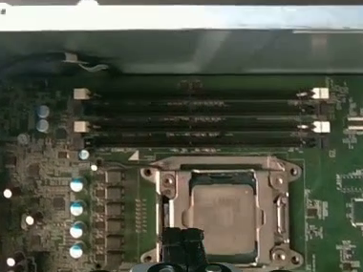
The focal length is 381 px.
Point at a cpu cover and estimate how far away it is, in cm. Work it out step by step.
Pixel: (273, 213)
Edge pixels: (156, 216), (287, 216)
Span in pixels = 287 - 156 = 131 px
Physical span: about 8.2 cm
Depth = focal length * physical span / span in pixels = 381 * 8.2 / 131 = 23.8 cm
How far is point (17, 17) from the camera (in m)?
0.102
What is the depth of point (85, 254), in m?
0.241
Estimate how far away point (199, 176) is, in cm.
24.0
